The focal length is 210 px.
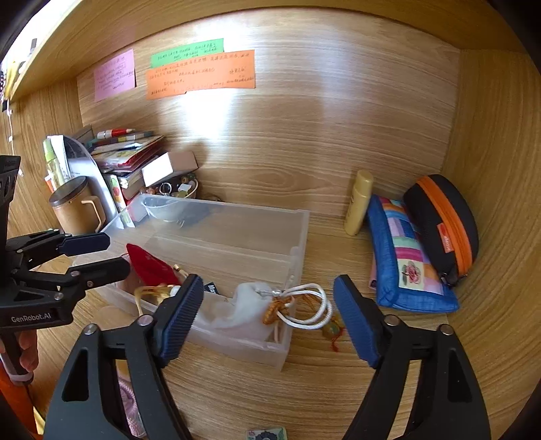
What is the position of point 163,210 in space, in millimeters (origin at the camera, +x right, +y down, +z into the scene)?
(-162, -23, 299)

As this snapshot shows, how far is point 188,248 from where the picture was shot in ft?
0.986

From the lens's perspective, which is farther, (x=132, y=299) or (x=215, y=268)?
(x=215, y=268)

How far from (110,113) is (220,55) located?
29.0cm

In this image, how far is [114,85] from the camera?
0.271m

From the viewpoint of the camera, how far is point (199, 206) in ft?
0.881

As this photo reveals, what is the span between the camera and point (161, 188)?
1.023 feet

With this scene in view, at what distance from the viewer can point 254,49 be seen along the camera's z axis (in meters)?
0.222

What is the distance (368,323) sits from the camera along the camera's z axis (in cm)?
6.9

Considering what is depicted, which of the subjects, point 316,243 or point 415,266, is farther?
point 316,243

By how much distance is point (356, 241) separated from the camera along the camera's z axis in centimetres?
31.5

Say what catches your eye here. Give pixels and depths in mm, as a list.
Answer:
- bin (237, 223): 273 mm

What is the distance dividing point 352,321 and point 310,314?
0.150 meters

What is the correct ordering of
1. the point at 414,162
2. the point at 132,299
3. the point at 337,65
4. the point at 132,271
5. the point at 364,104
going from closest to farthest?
the point at 132,299 < the point at 132,271 < the point at 337,65 < the point at 364,104 < the point at 414,162

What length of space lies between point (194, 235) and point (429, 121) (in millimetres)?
413

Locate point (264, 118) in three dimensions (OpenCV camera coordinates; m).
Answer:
(-0.005, -0.162, 0.290)

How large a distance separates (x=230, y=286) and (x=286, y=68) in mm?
306

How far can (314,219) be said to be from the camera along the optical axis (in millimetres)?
360
